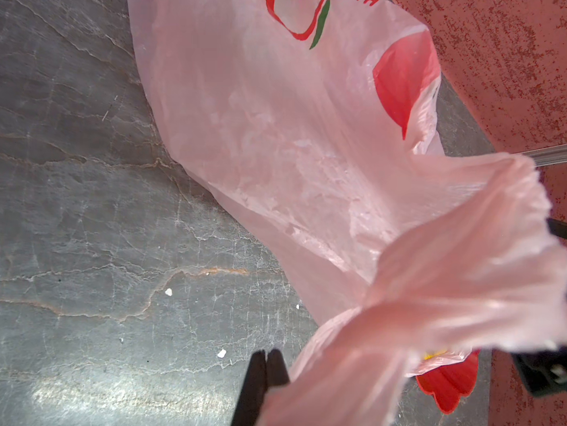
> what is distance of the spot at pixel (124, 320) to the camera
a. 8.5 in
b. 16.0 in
a
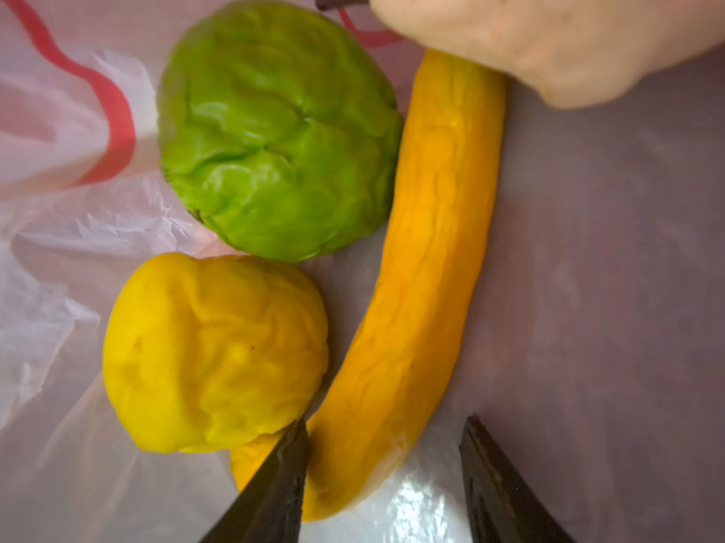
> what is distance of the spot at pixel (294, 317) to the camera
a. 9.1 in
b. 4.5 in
b
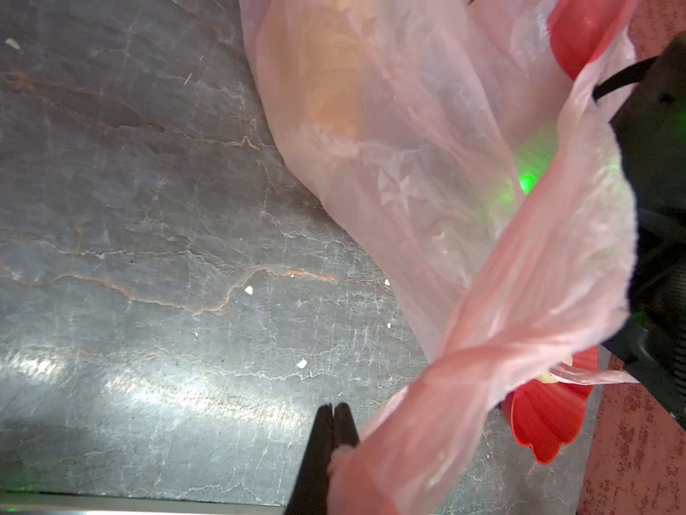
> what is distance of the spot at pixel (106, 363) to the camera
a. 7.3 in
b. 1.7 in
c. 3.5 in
a
